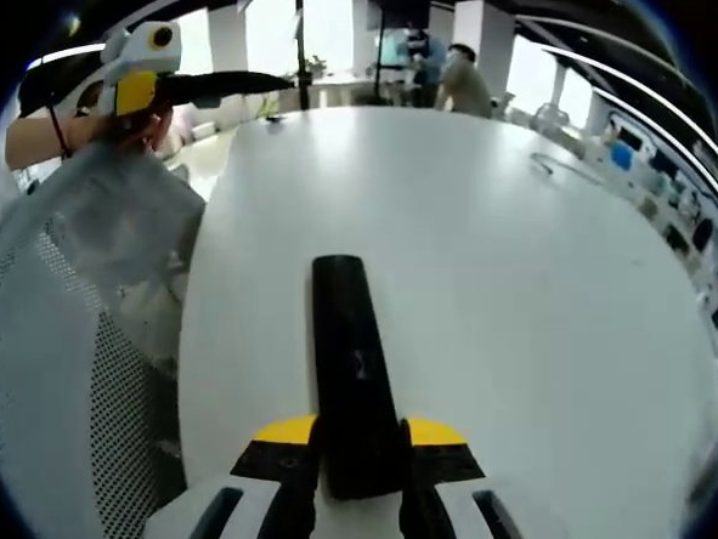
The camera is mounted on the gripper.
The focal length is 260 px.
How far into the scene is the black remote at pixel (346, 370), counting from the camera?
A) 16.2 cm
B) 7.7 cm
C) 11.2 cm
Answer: C)
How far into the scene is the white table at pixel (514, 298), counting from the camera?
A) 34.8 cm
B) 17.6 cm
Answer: B)
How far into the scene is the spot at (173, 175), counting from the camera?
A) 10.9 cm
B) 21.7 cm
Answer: B)
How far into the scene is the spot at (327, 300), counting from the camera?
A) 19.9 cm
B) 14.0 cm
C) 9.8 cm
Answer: B)
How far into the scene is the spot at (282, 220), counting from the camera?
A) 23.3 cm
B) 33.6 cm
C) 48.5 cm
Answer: A)
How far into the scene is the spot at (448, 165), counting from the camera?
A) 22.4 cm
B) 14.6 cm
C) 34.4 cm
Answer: C)
